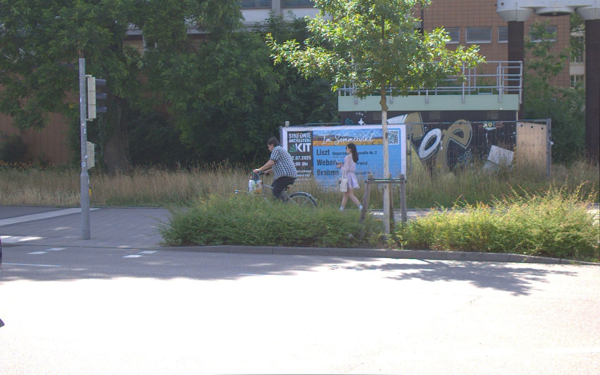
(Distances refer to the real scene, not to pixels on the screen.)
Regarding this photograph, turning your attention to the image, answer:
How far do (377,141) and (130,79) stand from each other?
731cm

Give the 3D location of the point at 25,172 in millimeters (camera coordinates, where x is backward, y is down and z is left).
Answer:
(-38297, -416, 9760)

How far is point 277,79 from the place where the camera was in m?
31.0

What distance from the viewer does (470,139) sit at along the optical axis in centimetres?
2803

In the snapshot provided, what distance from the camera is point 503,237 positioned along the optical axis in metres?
16.8

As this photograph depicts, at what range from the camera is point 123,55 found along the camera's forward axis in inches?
1164

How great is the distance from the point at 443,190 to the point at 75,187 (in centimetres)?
1070

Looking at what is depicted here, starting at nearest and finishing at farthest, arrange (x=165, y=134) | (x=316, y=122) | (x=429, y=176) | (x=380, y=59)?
(x=380, y=59)
(x=429, y=176)
(x=316, y=122)
(x=165, y=134)

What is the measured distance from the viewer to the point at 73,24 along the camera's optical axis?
2847 cm

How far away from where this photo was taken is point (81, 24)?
28.3 metres

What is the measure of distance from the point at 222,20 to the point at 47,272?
54.6ft

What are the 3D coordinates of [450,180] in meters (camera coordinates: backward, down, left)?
(-25.93, -0.08, -3.70)

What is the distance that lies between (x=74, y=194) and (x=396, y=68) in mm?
14241

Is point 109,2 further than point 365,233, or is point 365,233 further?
point 109,2

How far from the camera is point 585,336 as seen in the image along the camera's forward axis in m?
9.63

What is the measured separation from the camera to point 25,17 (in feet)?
92.4

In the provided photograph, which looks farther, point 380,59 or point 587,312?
point 380,59

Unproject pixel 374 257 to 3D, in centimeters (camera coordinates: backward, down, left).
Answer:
(-1741, 119, -124)

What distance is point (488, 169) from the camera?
26.6 meters

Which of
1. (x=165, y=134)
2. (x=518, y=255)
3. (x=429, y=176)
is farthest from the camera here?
(x=165, y=134)

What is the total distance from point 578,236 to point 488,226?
1.40 metres

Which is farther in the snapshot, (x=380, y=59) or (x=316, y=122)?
(x=316, y=122)

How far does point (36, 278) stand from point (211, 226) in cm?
508
